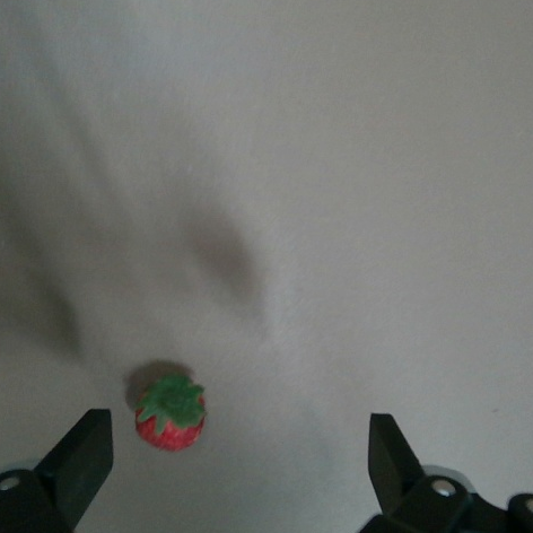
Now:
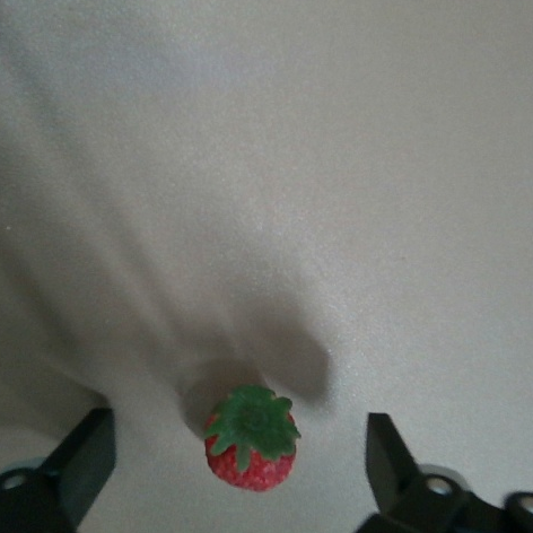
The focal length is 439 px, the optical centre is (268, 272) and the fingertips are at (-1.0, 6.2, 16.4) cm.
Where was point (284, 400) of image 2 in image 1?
[198, 387]
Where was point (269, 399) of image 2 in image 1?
[186, 386]
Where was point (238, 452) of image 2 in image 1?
[157, 421]
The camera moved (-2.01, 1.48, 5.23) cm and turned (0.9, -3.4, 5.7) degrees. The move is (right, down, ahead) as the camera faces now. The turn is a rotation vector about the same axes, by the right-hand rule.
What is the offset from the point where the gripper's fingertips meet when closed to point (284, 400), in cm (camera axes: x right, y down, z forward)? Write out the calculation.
In image 1: (198, 387)
Lens distortion: small
Without the rotation = (198, 387) rotated by (-0.9, 3.4, -5.7) degrees = (236, 399)
Parallax in x = 236 - 284 = -48 px
Pixels from centre = 236 - 268 = -32 px
Depth = (focal length × move right - pixels from centre × move ahead) / parallax = (439 × (-2.01) - (-32) × 5.23) / (-48) = (-882.39 - (-167.36)) / (-48) = -715.03 / (-48) = 14.9 cm
Right of the camera = (x - centre x) × depth / focal length = (284 - 268) × 14.9 / 439 = 0.5 cm
Down from the camera = (y - centre y) × depth / focal length = (400 - 272) × 14.9 / 439 = 4.3 cm
From the fingertips = (right, down, depth) - fingertips = (0.5, 4.3, 14.9) - (-1.0, 6.2, 16.4) = (1.5, -1.9, -1.5) cm
If I closed now, would that point be between the fingertips? no
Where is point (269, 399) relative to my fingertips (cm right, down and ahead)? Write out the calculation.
In image 1: (186, 386)
Lens distortion: small
Without the rotation = (186, 386) rotated by (-0.9, 3.4, -5.7) degrees = (224, 399)
Parallax in x = 224 - 269 = -45 px
Pixels from centre = 224 - 268 = -44 px
Depth = (focal length × move right - pixels from centre × move ahead) / parallax = (439 × (-2.01) - (-44) × 5.23) / (-45) = (-882.39 - (-230.12)) / (-45) = -652.27 / (-45) = 14.5 cm
Right of the camera = (x - centre x) × depth / focal length = (269 - 268) × 14.5 / 439 = 0.0 cm
Down from the camera = (y - centre y) × depth / focal length = (399 - 272) × 14.5 / 439 = 4.2 cm
From the fingertips = (right, down, depth) - fingertips = (0.0, 4.2, 14.5) - (-1.0, 6.2, 16.4) = (1.0, -2.0, -1.9) cm
If I closed now, would that point be between the fingertips? no
